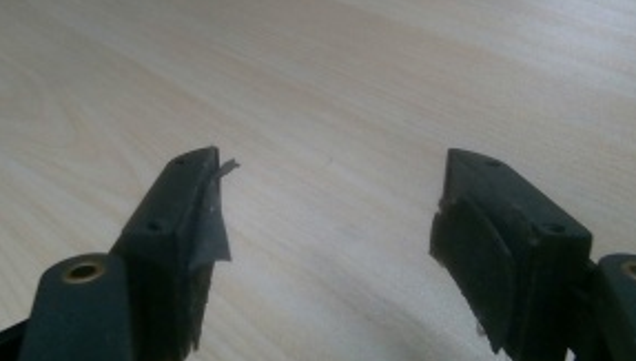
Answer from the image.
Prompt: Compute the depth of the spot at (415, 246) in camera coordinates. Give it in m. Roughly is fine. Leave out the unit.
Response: 0.15

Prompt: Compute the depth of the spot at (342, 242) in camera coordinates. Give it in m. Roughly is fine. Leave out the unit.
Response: 0.16

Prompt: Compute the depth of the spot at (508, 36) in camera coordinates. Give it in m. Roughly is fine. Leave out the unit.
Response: 0.20

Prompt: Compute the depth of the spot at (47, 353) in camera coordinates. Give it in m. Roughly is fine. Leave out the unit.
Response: 0.05

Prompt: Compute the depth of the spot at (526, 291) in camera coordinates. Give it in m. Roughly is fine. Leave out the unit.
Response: 0.07

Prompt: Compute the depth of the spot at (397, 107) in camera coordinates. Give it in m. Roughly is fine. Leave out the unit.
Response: 0.19

